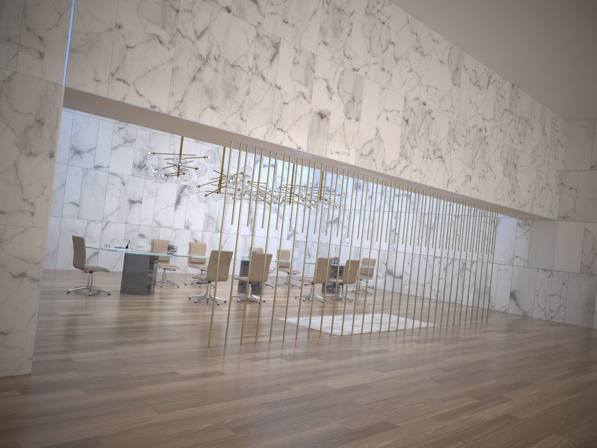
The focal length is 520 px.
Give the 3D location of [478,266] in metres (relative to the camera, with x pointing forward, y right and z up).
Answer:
(14.25, 4.96, -1.17)

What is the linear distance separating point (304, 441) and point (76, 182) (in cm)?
1067

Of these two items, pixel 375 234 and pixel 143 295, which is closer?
pixel 143 295

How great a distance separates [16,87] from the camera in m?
4.22

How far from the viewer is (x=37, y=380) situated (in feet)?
14.1

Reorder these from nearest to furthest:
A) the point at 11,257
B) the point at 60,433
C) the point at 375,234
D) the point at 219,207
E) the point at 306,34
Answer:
the point at 60,433 → the point at 11,257 → the point at 306,34 → the point at 219,207 → the point at 375,234

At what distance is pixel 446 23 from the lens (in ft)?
26.7

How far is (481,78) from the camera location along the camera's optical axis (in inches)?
383

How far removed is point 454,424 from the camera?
14.1ft

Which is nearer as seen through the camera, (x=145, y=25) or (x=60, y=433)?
(x=60, y=433)

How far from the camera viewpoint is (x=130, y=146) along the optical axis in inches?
526

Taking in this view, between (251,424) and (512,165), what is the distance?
8997 millimetres

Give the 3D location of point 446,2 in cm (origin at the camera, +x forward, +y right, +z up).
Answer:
(746, 214, 320)

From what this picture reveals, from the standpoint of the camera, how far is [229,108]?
572cm

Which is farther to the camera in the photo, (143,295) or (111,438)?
(143,295)

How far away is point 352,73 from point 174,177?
8.35 meters

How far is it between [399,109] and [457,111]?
1.81m

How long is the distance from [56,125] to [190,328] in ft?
11.6

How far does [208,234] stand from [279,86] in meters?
9.53

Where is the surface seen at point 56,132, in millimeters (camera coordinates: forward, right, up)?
(4463, -2091, 793)

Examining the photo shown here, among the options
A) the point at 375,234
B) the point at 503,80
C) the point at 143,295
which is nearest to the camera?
the point at 143,295

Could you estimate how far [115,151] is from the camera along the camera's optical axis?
1310 cm

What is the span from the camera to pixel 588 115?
12.3m
